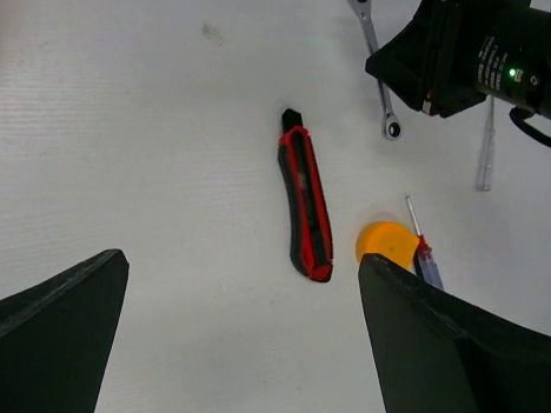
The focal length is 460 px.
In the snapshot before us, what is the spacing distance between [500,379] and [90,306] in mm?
96

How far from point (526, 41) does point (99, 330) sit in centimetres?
27.1

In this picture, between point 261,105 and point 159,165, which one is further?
point 261,105

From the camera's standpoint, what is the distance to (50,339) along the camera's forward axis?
0.10 metres

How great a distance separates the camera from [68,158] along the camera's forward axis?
1.152 ft

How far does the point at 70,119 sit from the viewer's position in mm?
351

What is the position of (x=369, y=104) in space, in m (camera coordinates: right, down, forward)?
(0.092, -0.101, 0.455)

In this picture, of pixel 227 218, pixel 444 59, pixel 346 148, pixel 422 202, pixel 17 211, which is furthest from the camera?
pixel 422 202

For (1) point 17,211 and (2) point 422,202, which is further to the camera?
(2) point 422,202

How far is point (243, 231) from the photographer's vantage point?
407 millimetres

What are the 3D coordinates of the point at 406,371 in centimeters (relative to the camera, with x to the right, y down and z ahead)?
(3.0, 3.8, 10.6)

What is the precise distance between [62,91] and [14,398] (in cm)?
31.7

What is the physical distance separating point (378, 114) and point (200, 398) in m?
0.31

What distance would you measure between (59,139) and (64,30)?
85mm

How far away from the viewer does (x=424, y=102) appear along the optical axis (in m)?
0.33

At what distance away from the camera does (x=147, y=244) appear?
0.38 m

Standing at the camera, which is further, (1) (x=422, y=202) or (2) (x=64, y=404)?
(1) (x=422, y=202)

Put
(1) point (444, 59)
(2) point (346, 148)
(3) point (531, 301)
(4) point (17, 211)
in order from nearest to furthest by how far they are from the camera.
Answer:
(1) point (444, 59) → (4) point (17, 211) → (2) point (346, 148) → (3) point (531, 301)

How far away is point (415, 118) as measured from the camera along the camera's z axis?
47.7 centimetres

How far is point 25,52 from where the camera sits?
1.110 feet

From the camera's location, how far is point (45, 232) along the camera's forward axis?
0.34m

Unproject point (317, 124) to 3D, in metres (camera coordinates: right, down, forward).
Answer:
(0.039, -0.077, 0.434)

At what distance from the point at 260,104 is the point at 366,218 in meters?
0.15
